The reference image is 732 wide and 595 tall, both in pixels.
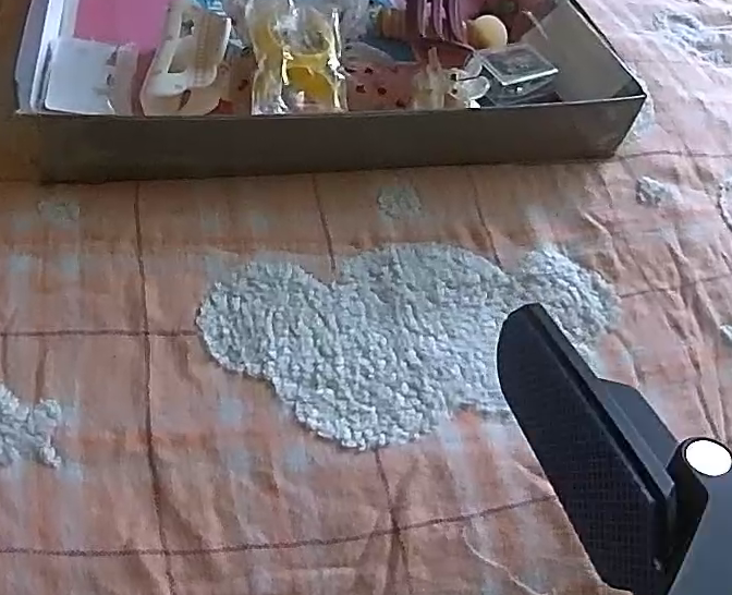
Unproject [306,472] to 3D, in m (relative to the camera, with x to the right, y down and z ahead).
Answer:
(-0.018, 0.061, 0.229)

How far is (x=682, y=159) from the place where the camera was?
0.360 meters

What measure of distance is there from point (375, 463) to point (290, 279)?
0.266 feet

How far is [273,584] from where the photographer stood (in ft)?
0.682

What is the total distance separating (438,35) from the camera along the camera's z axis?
0.349 m

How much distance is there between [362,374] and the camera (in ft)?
0.834

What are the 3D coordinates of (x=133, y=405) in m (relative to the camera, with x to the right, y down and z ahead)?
(-0.079, 0.040, 0.224)

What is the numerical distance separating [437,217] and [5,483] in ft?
0.681

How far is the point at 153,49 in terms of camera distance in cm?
31.8

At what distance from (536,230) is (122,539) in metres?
0.221

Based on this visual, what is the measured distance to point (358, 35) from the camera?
1.085ft

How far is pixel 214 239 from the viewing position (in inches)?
10.45

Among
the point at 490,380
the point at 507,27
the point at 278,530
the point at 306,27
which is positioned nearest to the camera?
the point at 278,530

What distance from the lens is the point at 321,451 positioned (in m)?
0.234

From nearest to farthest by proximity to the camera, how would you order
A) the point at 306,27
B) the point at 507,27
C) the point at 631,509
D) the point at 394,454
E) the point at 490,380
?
1. the point at 631,509
2. the point at 394,454
3. the point at 490,380
4. the point at 306,27
5. the point at 507,27

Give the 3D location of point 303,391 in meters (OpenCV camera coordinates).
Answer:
(-0.022, 0.035, 0.244)

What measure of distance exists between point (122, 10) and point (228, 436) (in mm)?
251

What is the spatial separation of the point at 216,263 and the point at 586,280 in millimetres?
169

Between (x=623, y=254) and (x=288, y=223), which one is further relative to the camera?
(x=623, y=254)

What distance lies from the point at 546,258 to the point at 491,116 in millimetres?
69

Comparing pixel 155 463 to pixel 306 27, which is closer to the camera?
pixel 155 463

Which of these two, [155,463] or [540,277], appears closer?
[155,463]

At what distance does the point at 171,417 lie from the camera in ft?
0.741
